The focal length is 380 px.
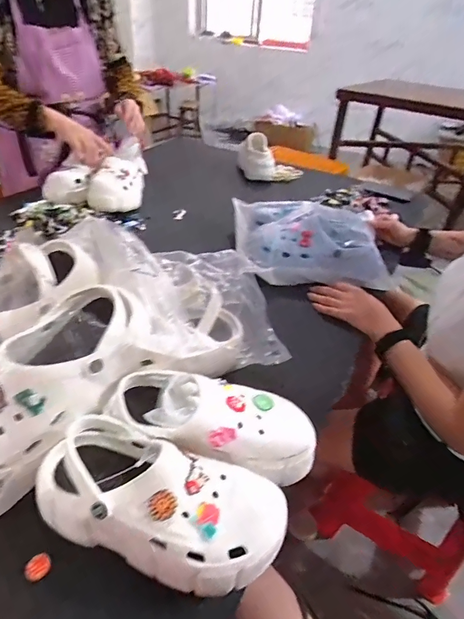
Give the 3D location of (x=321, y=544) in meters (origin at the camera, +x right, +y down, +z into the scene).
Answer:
(0.264, 0.689, 1.123)

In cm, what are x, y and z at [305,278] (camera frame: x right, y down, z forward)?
(14.9, -6.3, 77.1)

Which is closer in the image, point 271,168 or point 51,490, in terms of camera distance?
point 51,490

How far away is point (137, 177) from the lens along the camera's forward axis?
103.0 cm

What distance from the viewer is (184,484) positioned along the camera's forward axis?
360mm

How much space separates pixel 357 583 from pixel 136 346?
1.04m

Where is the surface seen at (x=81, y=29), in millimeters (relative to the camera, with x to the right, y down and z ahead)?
(-405, -756, 1032)

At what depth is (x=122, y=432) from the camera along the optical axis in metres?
0.40

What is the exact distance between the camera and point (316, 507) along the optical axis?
114.4 cm

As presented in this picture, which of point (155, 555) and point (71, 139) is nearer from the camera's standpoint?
point (155, 555)

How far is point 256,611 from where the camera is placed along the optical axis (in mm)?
514

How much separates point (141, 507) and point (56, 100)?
42.56 inches

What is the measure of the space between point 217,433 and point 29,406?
0.19 metres

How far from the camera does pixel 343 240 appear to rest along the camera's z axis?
75.3 cm

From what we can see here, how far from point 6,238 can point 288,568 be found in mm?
1153

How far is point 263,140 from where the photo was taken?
121.1cm

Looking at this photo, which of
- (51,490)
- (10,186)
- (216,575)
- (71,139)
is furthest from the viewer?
(10,186)

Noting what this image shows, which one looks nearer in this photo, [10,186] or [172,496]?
[172,496]

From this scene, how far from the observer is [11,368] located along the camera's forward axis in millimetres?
377

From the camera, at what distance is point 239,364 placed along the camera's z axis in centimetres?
58.1

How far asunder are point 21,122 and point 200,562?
104.7 centimetres

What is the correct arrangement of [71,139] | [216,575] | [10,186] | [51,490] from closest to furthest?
[216,575], [51,490], [71,139], [10,186]

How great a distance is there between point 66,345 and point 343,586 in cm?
107.4
